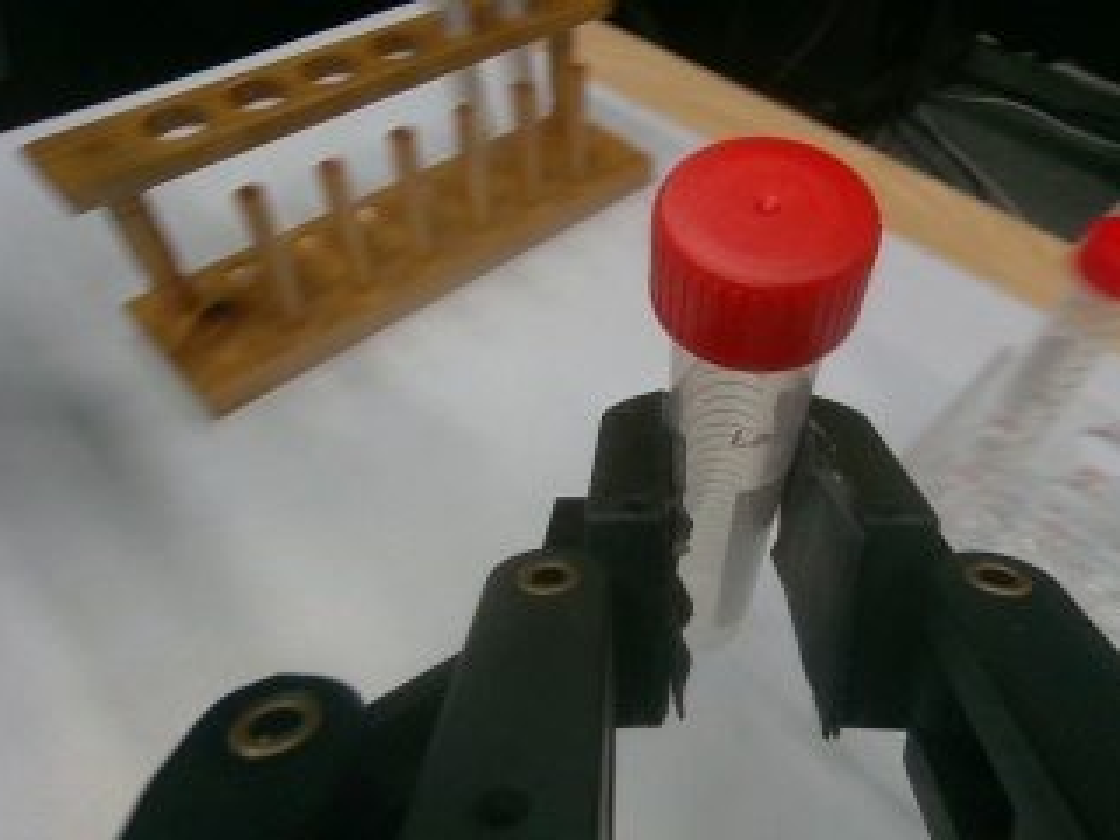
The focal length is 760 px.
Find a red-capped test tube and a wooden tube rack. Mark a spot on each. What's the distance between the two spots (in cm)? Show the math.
Red-capped test tube: pixel (764, 239), depth ~ 6.0 cm
Wooden tube rack: pixel (250, 320), depth ~ 30.0 cm
Offset across the image ~ 17.0 cm
Depth offset = 30.0 - 6.0 = 24.0 cm
Total distance = sqrt(offset across the image**2 + depth offset**2) = sqrt(17.0**2 + 24.0**2) = 29.4 cm
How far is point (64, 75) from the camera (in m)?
0.721
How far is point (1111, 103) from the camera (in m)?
1.802
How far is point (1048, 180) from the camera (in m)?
1.589
